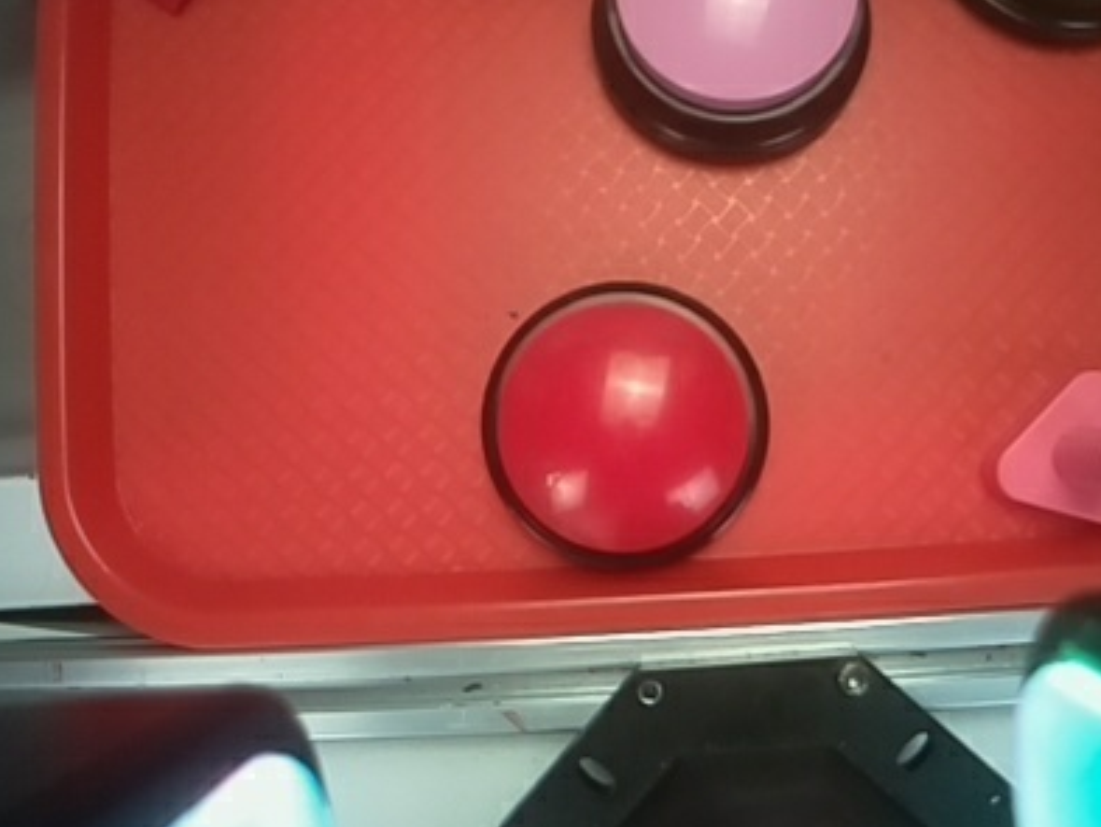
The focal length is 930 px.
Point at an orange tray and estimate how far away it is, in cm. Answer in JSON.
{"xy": [334, 262], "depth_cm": 29.1}
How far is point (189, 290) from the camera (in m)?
0.290
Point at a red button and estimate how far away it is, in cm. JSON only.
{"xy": [626, 421], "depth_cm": 25.3}
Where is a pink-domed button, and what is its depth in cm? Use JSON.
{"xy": [732, 4], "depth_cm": 25.8}
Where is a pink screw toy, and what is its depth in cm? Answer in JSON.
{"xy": [1096, 458], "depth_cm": 26.5}
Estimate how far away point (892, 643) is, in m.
0.277
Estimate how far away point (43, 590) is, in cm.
28.6
